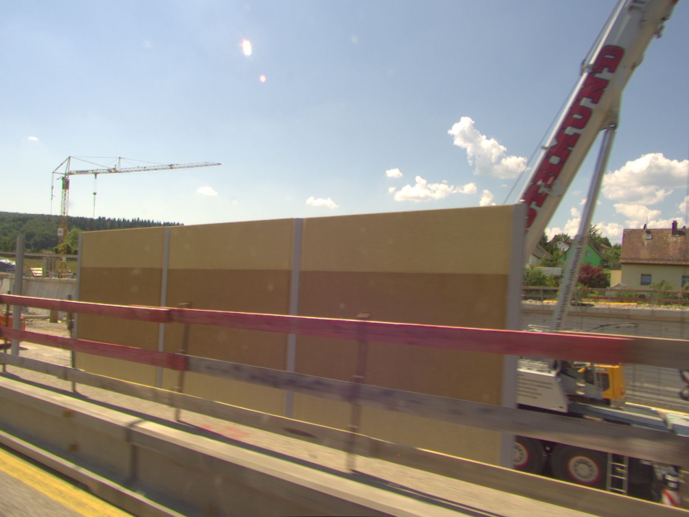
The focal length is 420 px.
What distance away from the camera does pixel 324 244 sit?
9949 millimetres

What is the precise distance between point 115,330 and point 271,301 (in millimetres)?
6906

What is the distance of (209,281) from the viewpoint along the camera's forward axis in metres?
11.8

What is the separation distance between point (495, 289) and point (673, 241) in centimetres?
5825

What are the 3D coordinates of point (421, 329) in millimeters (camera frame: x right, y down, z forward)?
(1561, 1381, 8632)

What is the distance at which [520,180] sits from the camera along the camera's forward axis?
13342 mm

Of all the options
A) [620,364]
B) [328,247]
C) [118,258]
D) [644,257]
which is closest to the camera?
[328,247]

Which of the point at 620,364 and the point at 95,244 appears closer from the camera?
the point at 95,244

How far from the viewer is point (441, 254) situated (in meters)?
8.53

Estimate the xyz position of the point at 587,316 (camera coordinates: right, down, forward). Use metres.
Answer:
(14.59, 3.34, 25.98)

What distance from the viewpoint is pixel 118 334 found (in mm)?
13917

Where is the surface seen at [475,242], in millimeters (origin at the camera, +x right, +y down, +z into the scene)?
(2497, -290, 8209)

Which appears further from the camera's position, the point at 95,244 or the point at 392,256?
the point at 95,244

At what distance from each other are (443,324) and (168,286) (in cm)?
856

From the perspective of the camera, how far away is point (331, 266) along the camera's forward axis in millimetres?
9813

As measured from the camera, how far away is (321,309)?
9879 millimetres

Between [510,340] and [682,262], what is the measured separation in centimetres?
5555

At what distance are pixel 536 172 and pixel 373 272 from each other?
6.63 metres

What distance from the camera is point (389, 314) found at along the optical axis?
9007 mm

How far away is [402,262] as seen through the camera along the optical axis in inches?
352

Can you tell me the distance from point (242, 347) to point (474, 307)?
20.0 feet

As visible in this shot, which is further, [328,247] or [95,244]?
[95,244]

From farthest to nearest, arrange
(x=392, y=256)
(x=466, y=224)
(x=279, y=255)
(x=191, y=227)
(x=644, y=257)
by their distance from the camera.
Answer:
1. (x=644, y=257)
2. (x=191, y=227)
3. (x=279, y=255)
4. (x=392, y=256)
5. (x=466, y=224)
